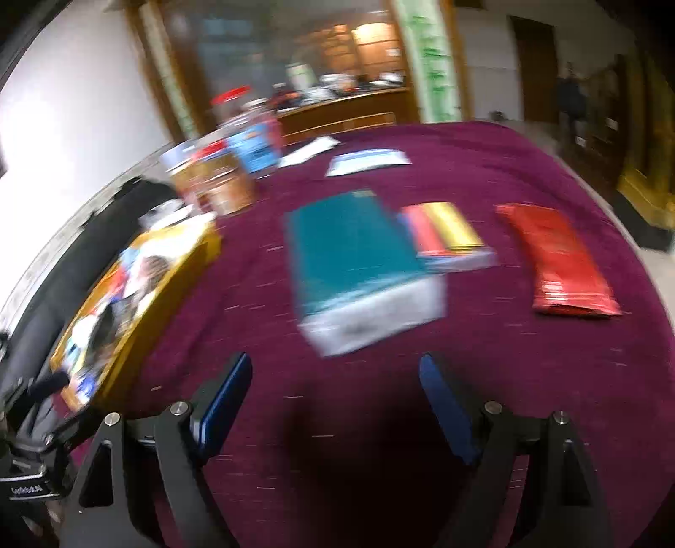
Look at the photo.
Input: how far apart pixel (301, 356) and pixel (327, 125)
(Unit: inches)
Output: 47.5
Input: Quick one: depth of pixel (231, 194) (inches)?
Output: 16.0
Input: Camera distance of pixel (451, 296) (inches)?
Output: 7.6
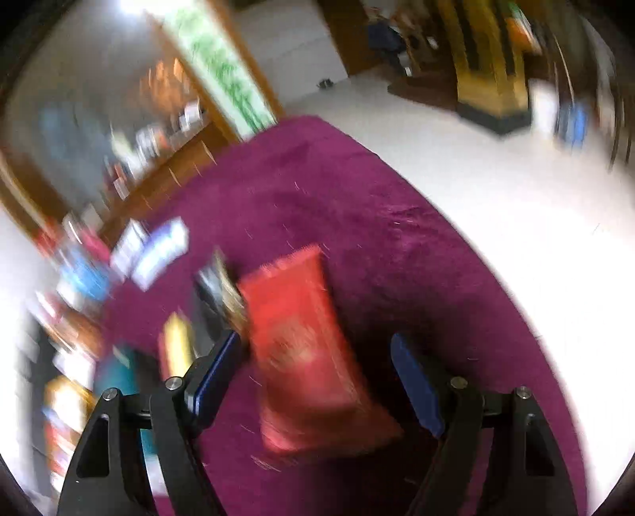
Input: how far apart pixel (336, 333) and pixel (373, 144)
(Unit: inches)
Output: 74.5
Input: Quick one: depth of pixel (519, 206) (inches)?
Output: 35.5
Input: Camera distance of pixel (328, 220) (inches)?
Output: 9.8
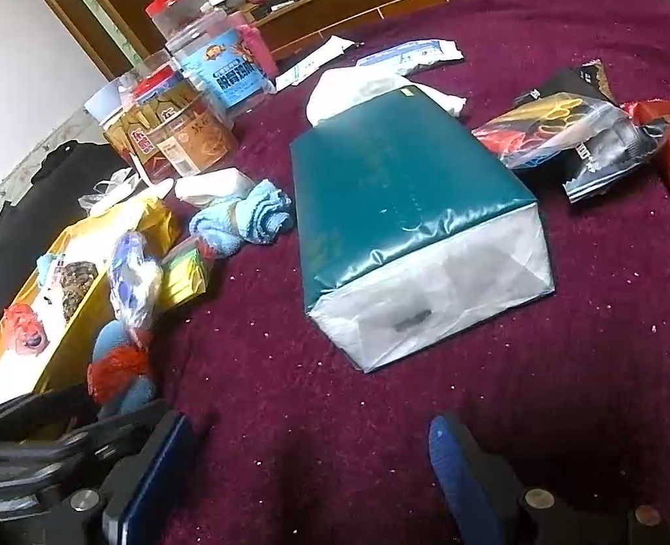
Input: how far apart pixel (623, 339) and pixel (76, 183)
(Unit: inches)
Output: 64.7
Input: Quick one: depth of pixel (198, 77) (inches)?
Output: 19.4
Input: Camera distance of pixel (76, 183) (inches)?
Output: 50.9
